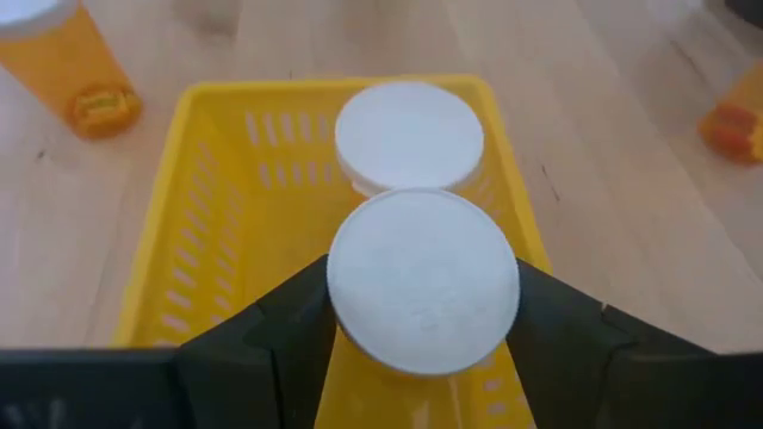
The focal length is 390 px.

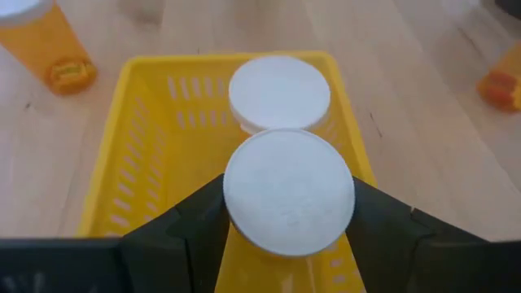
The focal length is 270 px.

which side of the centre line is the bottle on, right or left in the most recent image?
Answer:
Left
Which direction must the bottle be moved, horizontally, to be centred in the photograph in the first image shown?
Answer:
Right
